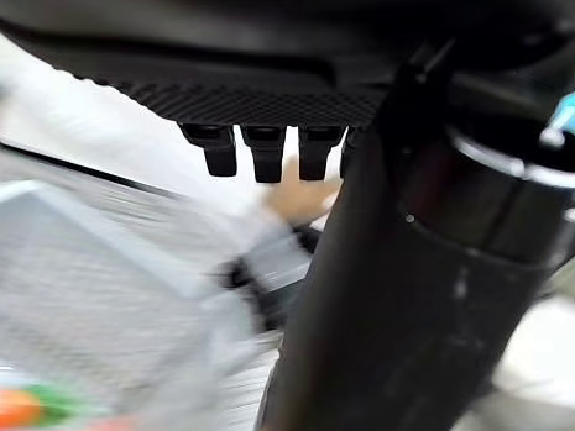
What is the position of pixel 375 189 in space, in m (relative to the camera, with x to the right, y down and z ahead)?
(0.014, -0.004, 0.060)

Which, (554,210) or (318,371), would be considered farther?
(318,371)

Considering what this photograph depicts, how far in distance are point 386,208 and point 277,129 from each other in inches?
2.10

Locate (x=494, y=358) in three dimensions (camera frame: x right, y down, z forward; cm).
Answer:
(3.6, 2.5, 6.4)

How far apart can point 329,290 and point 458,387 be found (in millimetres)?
29

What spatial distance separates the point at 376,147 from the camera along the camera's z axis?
0.198 ft

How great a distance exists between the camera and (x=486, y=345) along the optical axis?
6.3cm

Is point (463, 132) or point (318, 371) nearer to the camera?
point (463, 132)

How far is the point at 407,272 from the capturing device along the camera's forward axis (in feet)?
0.20

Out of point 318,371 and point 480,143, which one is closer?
point 480,143

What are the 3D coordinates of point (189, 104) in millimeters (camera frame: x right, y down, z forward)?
(-20, -23, 78)

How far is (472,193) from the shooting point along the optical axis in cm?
5.2

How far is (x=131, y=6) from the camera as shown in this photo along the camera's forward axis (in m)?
0.05

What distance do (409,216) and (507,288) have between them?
19 mm

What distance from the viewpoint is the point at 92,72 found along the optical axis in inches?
2.53

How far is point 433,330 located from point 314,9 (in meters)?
0.05

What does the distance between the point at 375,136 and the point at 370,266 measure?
0.071ft

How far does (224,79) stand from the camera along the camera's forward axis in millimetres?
61

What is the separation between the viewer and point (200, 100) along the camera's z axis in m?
0.07

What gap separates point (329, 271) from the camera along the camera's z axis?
71mm

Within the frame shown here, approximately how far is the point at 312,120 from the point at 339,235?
2.8 cm
